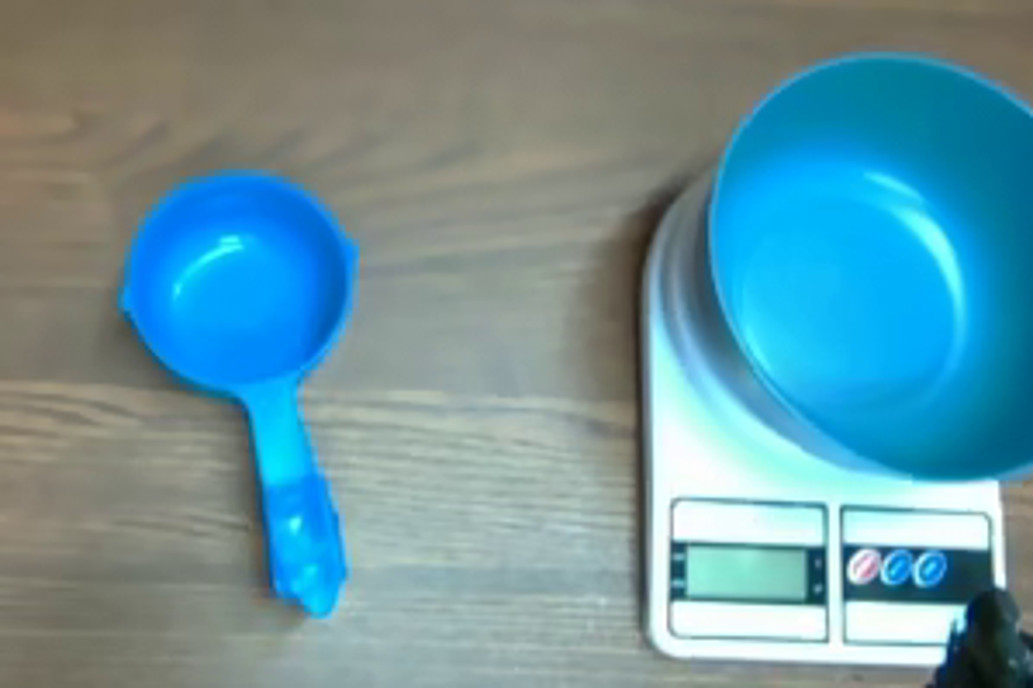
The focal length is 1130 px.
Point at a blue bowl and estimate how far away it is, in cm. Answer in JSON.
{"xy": [917, 240], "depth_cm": 49.1}
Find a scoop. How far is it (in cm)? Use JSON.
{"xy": [243, 250], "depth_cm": 48.2}
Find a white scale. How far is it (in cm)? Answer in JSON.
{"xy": [817, 561], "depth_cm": 46.1}
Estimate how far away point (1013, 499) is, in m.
0.500
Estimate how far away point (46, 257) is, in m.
0.476
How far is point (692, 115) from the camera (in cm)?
53.9
